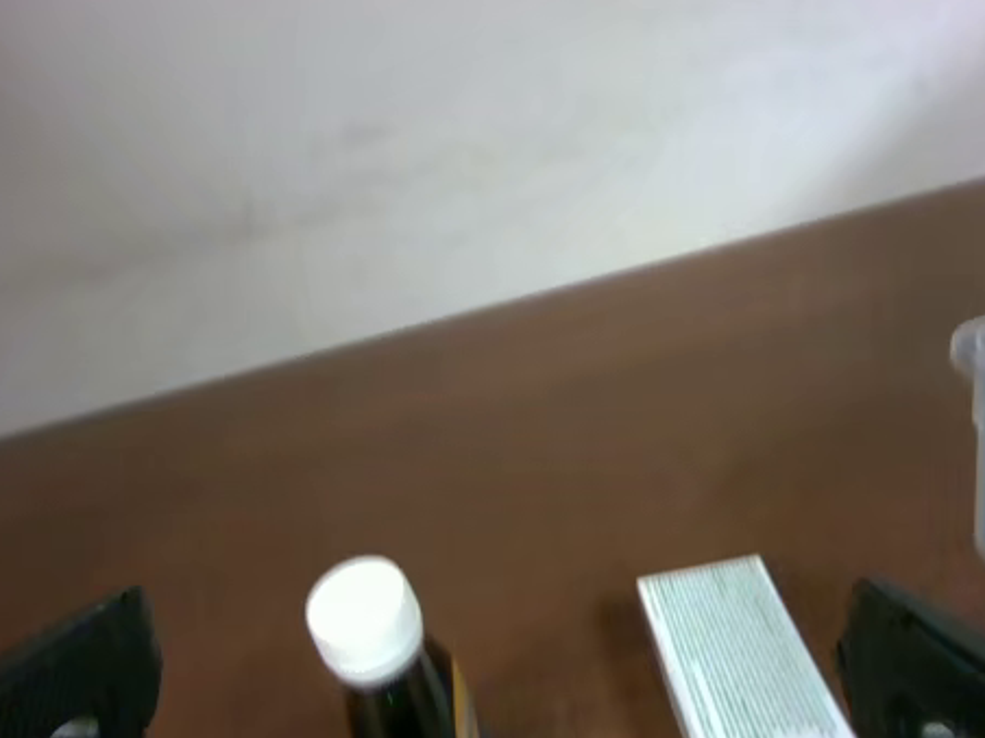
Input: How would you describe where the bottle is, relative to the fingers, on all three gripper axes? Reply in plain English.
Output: In gripper coordinates, the offset from the fingertips to the bottle is 2.7 centimeters left, 7.3 centimeters down and 5.5 centimeters forward.
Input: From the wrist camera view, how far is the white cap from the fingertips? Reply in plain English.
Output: The distance from the fingertips to the white cap is 8.9 centimeters.
